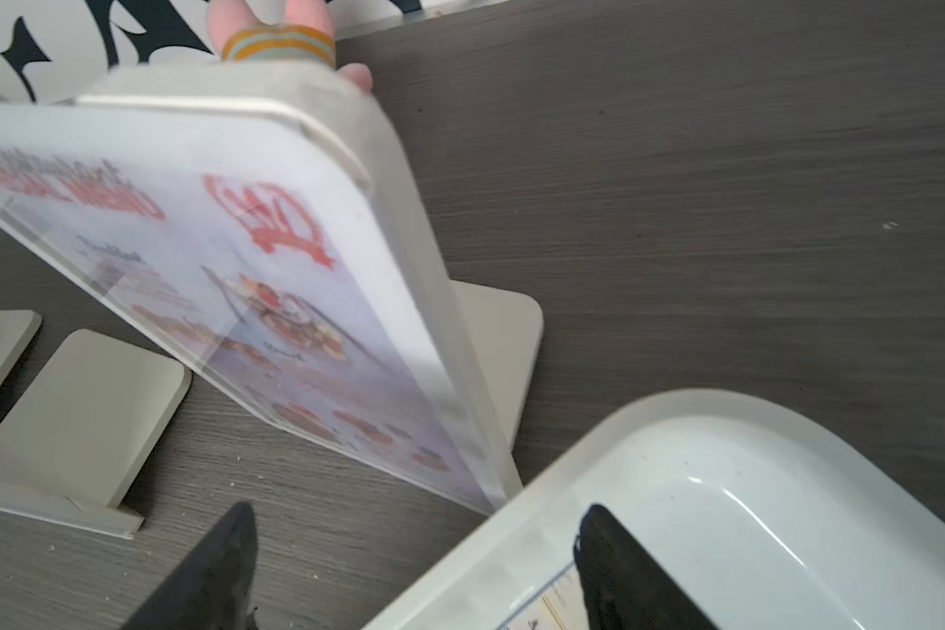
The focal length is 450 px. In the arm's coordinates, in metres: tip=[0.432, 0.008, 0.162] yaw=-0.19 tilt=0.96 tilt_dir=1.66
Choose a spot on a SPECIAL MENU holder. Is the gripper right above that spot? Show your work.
SPECIAL MENU holder: pixel (244, 253)
Spot straight below the gripper: (503, 516)
Offset right in the picture ≈ -0.026 m
Offset up in the picture ≈ 0.047 m
Picture right, in the arm's axes = (cos(yaw), sin(yaw)) = (cos(-0.19), sin(-0.19)) = (0.982, -0.189)
Picture up, in the arm's axes = (-sin(yaw), cos(yaw)) = (0.189, 0.982)
Move = offset right * picture right + offset up * picture up = -0.026 * (0.982, -0.189) + 0.047 * (0.189, 0.982) = (-0.017, 0.051) m
Goal = tip + move = (0.432, 0.008) + (-0.017, 0.051) = (0.415, 0.059) m
Length of the move = sqrt((-0.017)^2 + 0.051^2) = 0.054 m
Lined up (within 0.02 m)? 0.054 >= 0.02, so no
